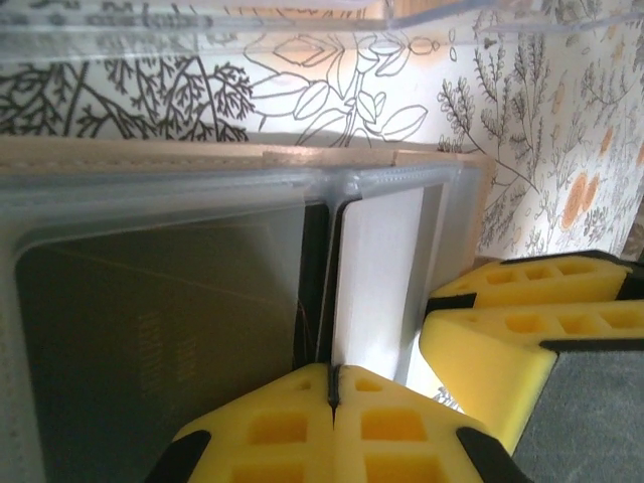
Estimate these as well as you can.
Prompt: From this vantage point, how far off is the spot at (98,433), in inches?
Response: 2.5in.

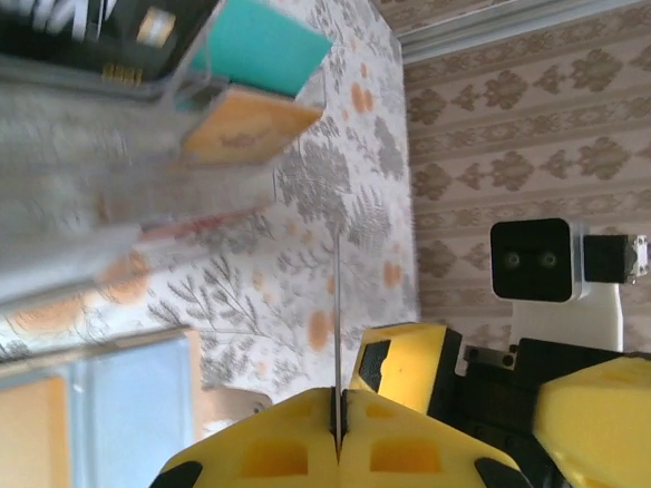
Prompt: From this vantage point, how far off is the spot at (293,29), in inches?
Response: 7.8in.

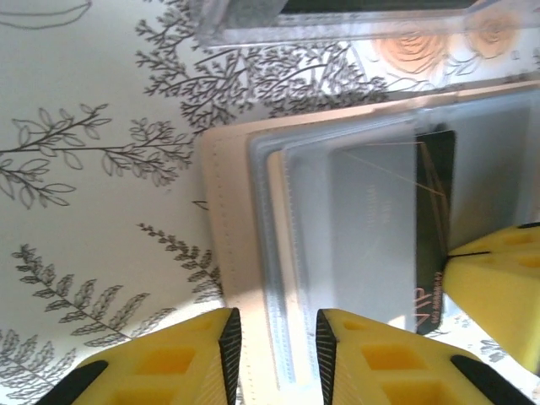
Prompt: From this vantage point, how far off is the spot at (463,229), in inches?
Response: 5.4in.

